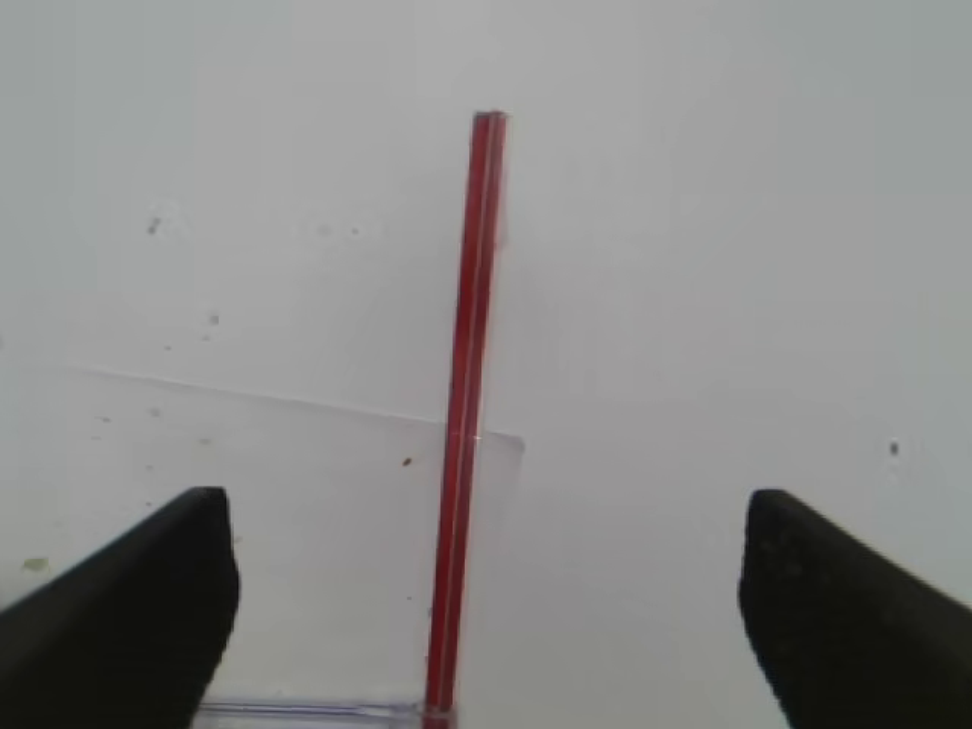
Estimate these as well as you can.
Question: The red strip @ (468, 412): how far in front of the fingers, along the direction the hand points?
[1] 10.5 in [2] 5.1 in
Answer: 2

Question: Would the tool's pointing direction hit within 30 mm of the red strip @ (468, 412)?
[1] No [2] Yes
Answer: 1

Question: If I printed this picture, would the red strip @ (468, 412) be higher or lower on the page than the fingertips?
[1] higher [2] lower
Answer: 1

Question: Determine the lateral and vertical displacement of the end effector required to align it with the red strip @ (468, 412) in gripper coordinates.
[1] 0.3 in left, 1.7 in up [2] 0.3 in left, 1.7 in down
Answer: 2

